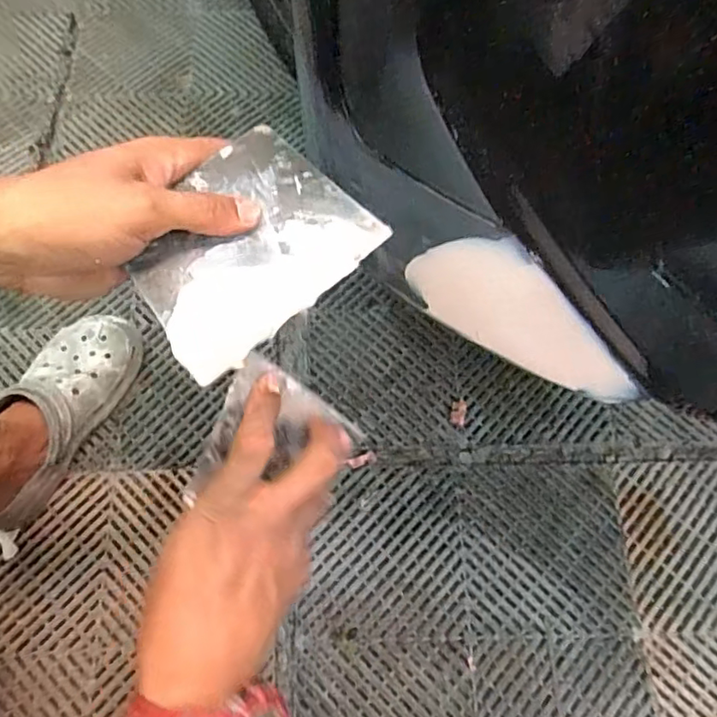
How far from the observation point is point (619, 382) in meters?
0.49

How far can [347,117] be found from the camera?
41.0cm

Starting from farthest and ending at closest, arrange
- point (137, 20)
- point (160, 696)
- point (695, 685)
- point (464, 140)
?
point (137, 20), point (695, 685), point (464, 140), point (160, 696)

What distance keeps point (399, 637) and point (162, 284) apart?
52.7 cm

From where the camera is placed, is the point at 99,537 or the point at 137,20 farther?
the point at 137,20

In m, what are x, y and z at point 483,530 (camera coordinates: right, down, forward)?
(0.154, 0.211, 0.717)

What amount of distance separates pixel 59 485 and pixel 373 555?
39.6 cm

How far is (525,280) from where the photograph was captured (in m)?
0.46

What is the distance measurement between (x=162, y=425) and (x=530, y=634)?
0.51 m

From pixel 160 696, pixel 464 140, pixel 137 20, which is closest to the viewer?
pixel 160 696

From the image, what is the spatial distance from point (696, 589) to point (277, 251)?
661 mm

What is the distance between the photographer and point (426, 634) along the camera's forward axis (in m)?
0.67

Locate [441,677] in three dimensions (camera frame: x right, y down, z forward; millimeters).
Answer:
(92, 357, 653)

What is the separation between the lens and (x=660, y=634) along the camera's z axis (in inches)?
26.53

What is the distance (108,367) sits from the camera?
72.8cm

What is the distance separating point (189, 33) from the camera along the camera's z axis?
1.04m

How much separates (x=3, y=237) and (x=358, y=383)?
0.55 metres

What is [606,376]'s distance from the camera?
1.600ft

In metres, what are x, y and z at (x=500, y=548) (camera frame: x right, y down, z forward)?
(0.171, 0.230, 0.706)

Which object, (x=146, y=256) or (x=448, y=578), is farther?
(x=448, y=578)

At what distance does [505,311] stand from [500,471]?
0.33m

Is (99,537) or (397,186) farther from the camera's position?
(99,537)

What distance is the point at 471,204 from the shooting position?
1.410 feet
